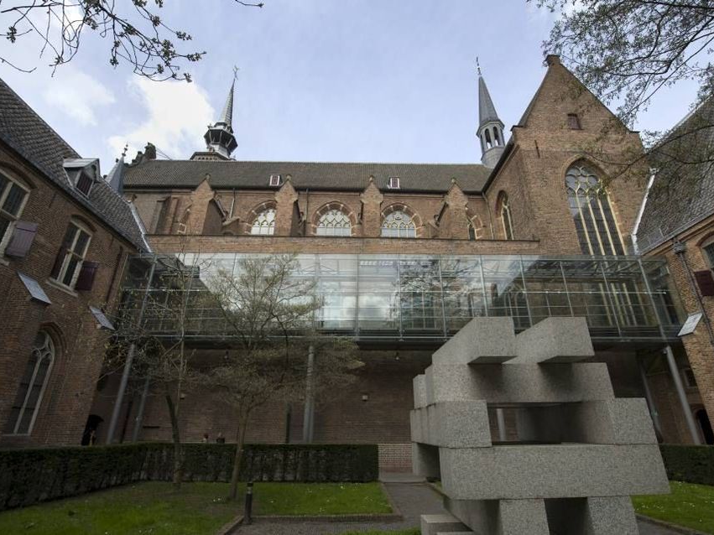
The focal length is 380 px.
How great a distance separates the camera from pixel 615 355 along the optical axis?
17151mm

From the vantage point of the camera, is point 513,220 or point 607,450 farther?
point 513,220

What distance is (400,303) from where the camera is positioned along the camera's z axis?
16.1 meters

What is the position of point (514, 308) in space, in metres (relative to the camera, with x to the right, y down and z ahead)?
(6.88, 1.76, 16.18)

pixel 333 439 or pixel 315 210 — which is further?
pixel 315 210

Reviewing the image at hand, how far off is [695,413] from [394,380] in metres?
12.3

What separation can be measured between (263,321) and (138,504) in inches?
183

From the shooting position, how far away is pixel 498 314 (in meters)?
15.9

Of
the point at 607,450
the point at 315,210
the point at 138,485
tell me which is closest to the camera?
the point at 607,450

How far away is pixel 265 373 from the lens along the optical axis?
36.1 feet

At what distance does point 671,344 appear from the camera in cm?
1494

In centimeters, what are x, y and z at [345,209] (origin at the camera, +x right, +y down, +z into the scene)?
(-70, -397, 2624)

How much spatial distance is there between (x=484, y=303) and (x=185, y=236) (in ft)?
45.4

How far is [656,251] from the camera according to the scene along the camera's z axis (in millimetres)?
15706

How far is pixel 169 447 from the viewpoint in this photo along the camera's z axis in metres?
12.8

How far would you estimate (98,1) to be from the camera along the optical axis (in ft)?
10.9

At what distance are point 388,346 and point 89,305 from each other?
1124cm

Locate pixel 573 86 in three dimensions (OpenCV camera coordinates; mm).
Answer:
(3720, -3098, 6311)

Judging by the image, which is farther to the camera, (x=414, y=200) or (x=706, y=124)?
(x=414, y=200)

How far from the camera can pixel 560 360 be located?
4.21 metres

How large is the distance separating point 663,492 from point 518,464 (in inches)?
65.2

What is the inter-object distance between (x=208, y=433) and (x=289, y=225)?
34.8 feet

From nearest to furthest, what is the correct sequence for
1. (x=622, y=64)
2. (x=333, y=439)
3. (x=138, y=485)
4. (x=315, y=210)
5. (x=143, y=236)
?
(x=622, y=64) → (x=138, y=485) → (x=333, y=439) → (x=143, y=236) → (x=315, y=210)
